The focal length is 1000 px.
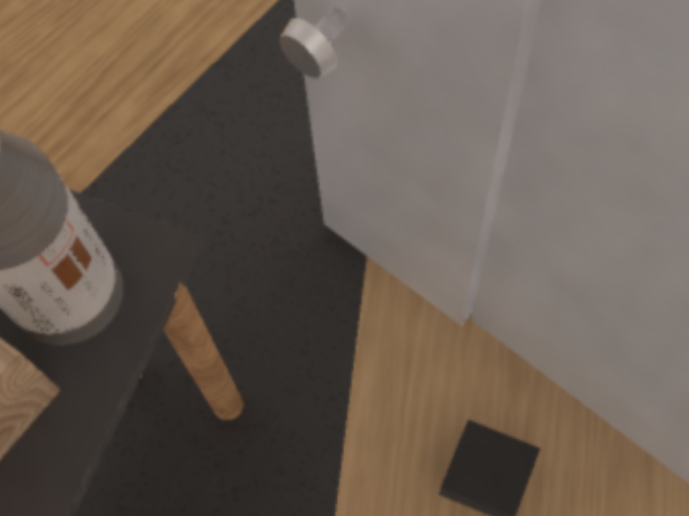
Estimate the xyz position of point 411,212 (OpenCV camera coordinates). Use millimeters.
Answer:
(39, -26, 573)

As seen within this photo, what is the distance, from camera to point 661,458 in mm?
614

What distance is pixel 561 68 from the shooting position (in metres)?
0.385

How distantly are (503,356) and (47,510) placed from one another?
33.0 centimetres

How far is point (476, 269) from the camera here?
583mm

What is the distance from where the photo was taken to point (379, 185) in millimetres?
577

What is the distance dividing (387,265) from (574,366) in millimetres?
146

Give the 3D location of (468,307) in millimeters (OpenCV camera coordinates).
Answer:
(81, 32, 641)

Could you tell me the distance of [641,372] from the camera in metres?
0.540

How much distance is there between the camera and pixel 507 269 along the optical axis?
1.846 ft

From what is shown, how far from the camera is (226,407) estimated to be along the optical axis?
0.620 metres

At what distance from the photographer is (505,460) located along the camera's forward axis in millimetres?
601

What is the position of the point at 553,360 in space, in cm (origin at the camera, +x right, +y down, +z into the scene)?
(13.2, 6.5, 61.7)

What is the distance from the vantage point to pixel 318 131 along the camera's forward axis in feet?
1.895
